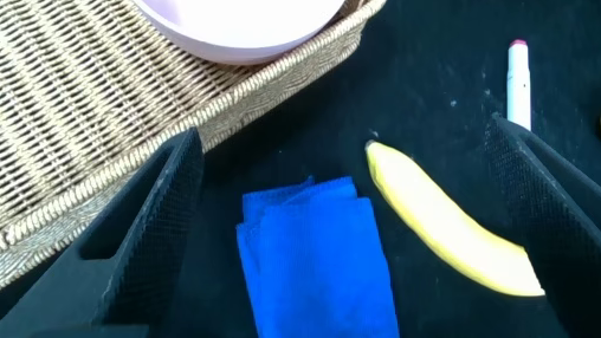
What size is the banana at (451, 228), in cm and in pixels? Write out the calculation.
Actual size ~ 15.0 cm
Edge pixels: (368, 162), (535, 295)
Size in the image = sqrt((535 - 368)**2 + (295 - 162)**2) = 213 px
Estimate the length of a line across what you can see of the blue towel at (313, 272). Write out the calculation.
Actual size ~ 9.1 cm
Edge pixels: (247, 284), (385, 260)
Size in the image = sqrt((385 - 247)**2 + (284 - 260)**2) = 140 px
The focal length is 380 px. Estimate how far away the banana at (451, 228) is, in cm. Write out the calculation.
Depth = focal length * actual size / size in the image = 380 * 15.0 / 213 = 26.8 cm
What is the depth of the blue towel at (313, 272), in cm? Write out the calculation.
Depth = focal length * actual size / size in the image = 380 * 9.1 / 140 = 24.7 cm
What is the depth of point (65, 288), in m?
0.07
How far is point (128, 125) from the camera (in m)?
0.26
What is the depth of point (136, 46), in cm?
27.9
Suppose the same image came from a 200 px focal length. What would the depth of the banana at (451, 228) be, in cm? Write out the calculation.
Depth = focal length * actual size / size in the image = 200 * 15.0 / 213 = 14.1 cm
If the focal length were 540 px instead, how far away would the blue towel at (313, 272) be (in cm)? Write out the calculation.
Depth = focal length * actual size / size in the image = 540 * 9.1 / 140 = 35.1 cm
